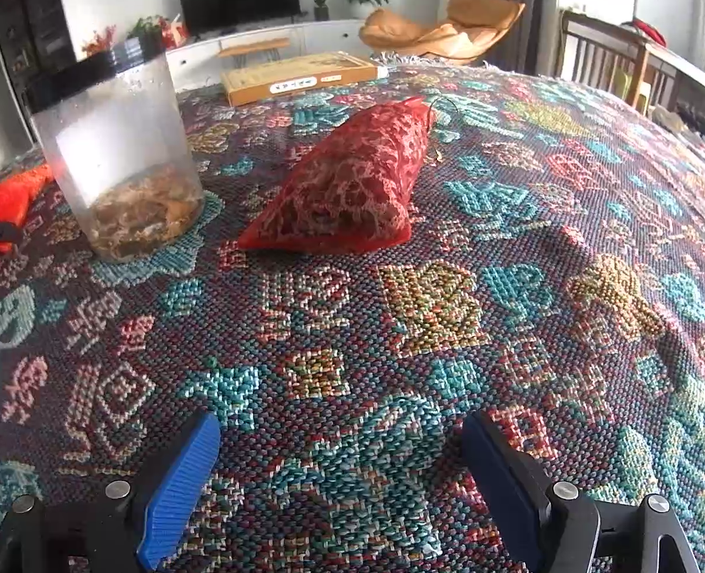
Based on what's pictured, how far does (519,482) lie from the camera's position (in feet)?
0.235

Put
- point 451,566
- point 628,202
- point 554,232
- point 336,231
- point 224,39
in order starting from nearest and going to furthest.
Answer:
point 451,566
point 336,231
point 554,232
point 628,202
point 224,39

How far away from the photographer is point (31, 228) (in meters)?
0.231

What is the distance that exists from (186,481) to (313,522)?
0.042 metres

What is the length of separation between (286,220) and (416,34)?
1.979m

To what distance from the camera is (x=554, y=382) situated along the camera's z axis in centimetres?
12.2

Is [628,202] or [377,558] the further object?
[628,202]

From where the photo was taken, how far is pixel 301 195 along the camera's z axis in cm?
15.3

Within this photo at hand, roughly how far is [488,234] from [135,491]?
18.8 centimetres

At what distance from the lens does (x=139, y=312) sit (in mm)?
156

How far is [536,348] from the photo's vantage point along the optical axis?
134mm

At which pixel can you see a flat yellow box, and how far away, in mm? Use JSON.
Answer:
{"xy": [300, 77], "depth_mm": 367}

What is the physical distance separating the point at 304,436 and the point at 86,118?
169 mm

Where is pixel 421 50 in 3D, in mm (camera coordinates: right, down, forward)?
(344, -1154, 1474)

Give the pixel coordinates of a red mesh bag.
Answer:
[358, 183]

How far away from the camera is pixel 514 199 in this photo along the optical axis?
0.204m

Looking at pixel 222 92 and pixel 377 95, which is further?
pixel 222 92

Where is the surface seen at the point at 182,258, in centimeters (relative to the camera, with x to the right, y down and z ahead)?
(-9.0, -1.6, 17.8)

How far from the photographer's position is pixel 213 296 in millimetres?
160

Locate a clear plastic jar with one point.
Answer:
(118, 159)
